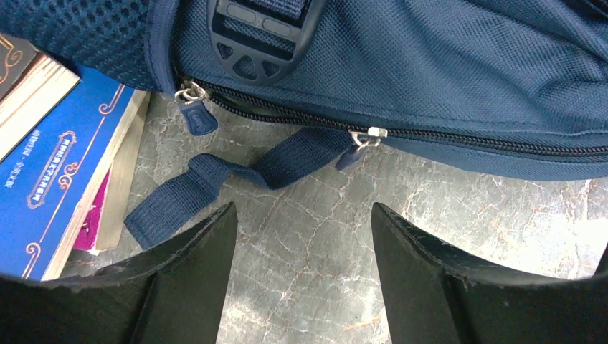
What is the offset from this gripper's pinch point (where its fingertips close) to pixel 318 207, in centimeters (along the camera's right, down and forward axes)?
(0.8, 0.2, 3.7)

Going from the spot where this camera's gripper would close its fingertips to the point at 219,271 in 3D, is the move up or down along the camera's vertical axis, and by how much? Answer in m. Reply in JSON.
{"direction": "down", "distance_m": 0.018}

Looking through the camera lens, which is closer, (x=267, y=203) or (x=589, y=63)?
(x=589, y=63)

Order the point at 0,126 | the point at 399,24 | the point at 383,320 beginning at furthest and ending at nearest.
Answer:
the point at 383,320
the point at 0,126
the point at 399,24

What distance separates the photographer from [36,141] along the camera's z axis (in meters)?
0.147

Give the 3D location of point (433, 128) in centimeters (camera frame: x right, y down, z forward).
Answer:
(4.4, -1.6, 11.0)

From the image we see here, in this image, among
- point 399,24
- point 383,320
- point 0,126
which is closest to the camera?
point 399,24

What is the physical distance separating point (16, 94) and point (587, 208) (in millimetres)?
320

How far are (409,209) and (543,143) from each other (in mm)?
88

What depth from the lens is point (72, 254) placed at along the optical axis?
0.566 feet

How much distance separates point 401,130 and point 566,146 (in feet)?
0.197

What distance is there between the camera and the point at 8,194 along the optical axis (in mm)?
143

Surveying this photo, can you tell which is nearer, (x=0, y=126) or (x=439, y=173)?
(x=0, y=126)

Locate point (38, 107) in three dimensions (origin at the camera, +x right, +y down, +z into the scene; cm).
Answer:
(-12.7, -3.1, 14.3)

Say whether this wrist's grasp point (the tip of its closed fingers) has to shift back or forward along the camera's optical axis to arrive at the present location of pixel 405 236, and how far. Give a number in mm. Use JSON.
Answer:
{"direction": "back", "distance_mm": 48}

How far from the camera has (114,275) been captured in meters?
0.068

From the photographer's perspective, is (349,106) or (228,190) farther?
(228,190)

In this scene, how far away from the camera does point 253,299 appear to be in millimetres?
176

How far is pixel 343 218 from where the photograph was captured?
0.612ft

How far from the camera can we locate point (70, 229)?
0.145 metres

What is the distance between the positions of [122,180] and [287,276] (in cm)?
10.7

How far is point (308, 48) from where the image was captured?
0.096 meters

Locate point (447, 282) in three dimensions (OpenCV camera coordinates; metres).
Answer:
(0.031, 0.024, 0.069)

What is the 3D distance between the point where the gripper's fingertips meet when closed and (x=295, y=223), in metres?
0.037

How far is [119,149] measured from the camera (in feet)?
0.536

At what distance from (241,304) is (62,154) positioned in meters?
0.119

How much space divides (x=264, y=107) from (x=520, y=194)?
17.7 centimetres
